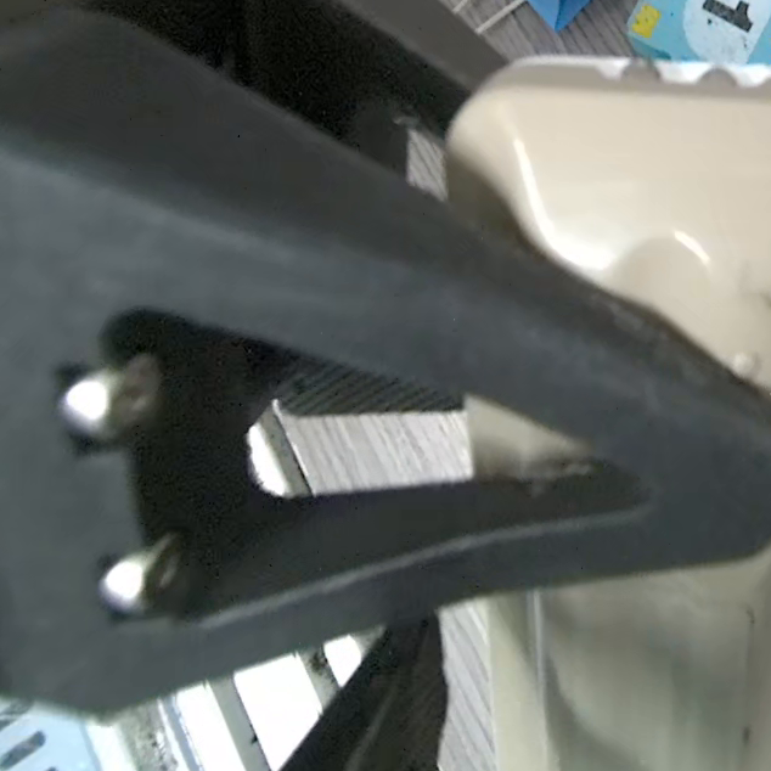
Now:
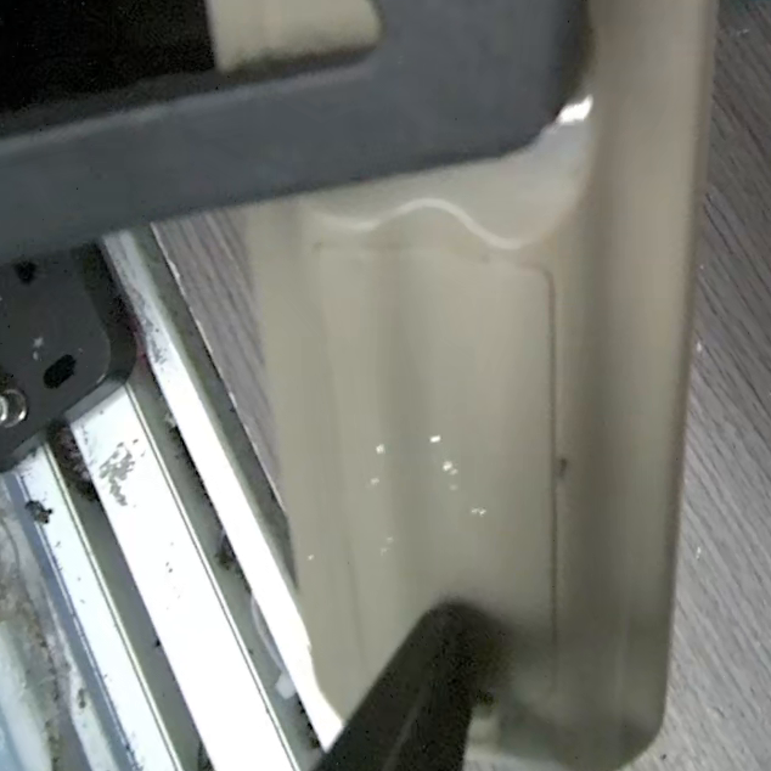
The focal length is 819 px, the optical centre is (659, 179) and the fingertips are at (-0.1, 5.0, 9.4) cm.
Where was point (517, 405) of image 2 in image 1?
[718, 698]
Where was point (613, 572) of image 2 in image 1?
out of view
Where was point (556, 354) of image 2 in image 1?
[751, 661]
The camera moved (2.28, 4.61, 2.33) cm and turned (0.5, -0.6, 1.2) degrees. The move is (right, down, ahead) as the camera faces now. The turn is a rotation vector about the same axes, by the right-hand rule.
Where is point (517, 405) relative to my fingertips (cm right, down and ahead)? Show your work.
In image 1: (718, 698)
Lens distortion: small, but non-square pixels can throw off triangulation
Depth by eye ≈ 7.9 cm
Right of the camera ≈ -1.4 cm
Down from the camera ≈ 2.0 cm
From the fingertips = (right, down, depth) − fingertips = (-1.4, 2.0, 7.9) − (-0.1, 5.0, 9.4) = (-1.3, -3.0, -1.5) cm
Between the fingers? no
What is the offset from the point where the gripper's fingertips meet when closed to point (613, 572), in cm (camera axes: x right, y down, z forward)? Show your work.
In image 1: out of view, so can't triangulate
Depth by eye ≈ 8.8 cm
Right of the camera ≈ -0.5 cm
Down from the camera ≈ 3.9 cm
From the fingertips = (right, down, depth) − fingertips = (-0.5, 3.9, 8.8) − (-0.1, 5.0, 9.4) = (-0.4, -1.1, -0.6) cm
Between the fingers? maybe
